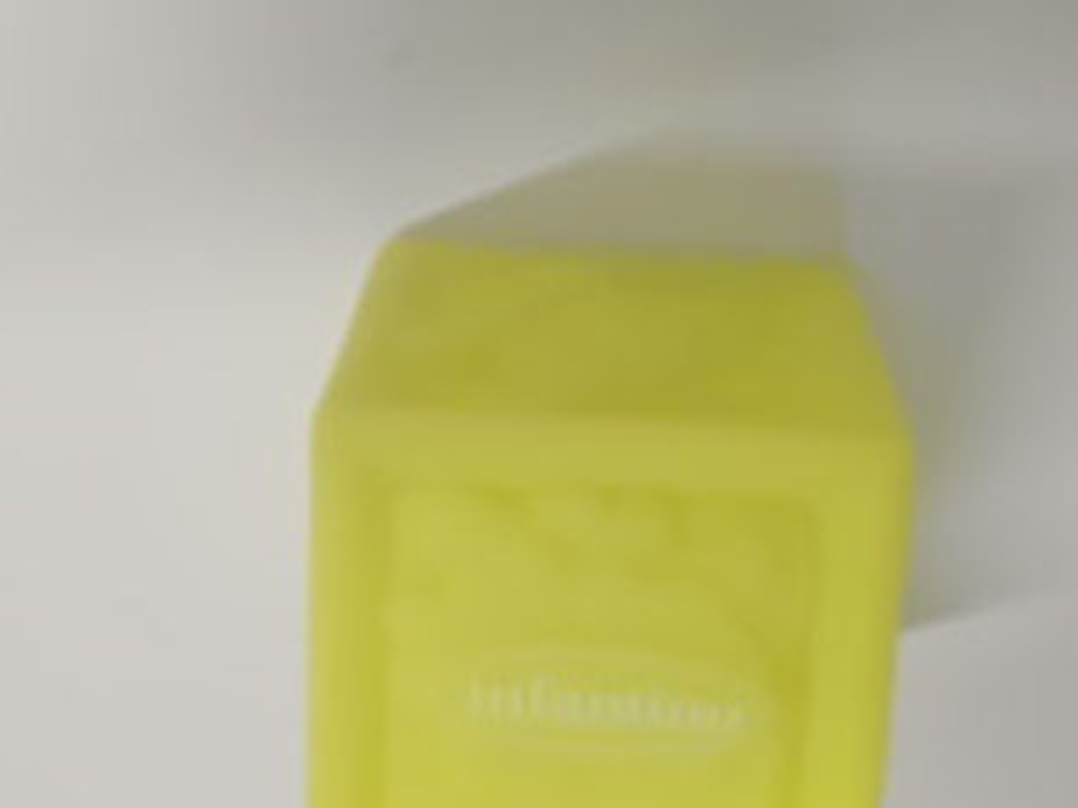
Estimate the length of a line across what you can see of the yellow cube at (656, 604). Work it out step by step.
Real size ~ 5.4 cm
Edges: (315, 587), (899, 617)
Apparent size = sqrt((899 - 315)**2 + (617 - 587)**2) = 585 px
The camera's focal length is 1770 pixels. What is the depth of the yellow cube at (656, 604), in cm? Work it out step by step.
Depth = focal length * real size / apparent size = 1770 * 5.4 / 585 = 16.3 cm
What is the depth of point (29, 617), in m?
0.22
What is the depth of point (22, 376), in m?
0.21
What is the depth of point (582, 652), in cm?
16.3
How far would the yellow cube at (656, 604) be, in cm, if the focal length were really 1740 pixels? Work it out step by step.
Depth = focal length * real size / apparent size = 1740 * 5.4 / 585 = 16.1 cm
